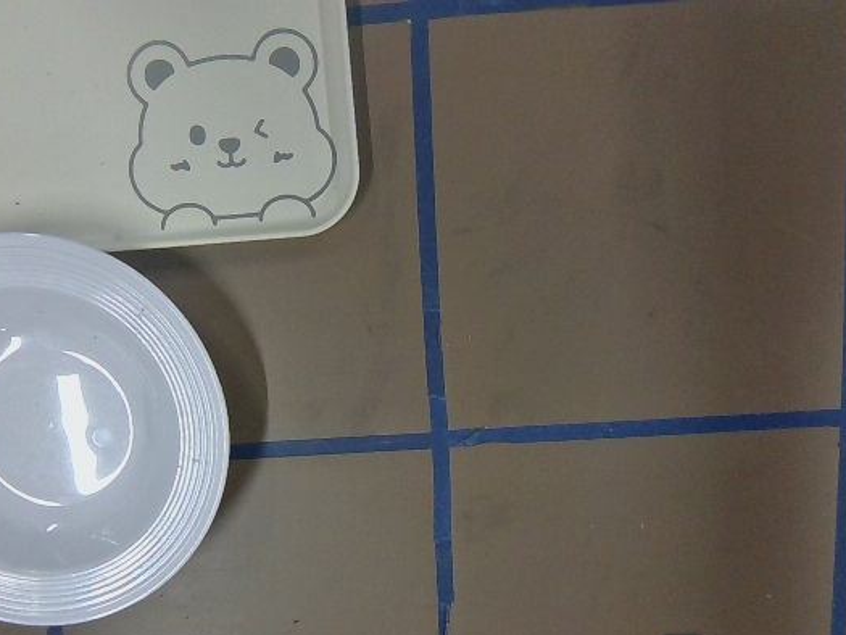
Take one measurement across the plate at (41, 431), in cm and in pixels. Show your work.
Physical size ~ 22.1 cm
Edge pixels: (41, 236), (41, 624)
Size in pixels = 624 - 236 = 388 px
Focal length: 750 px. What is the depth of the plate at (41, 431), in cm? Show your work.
Depth = focal length * physical size / size in pixels = 750 * 22.1 / 388 = 42.7 cm
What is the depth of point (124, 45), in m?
0.406
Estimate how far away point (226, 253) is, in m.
0.426
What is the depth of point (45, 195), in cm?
42.2
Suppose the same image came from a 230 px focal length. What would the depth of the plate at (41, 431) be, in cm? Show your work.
Depth = focal length * physical size / size in pixels = 230 * 22.1 / 388 = 13.1 cm
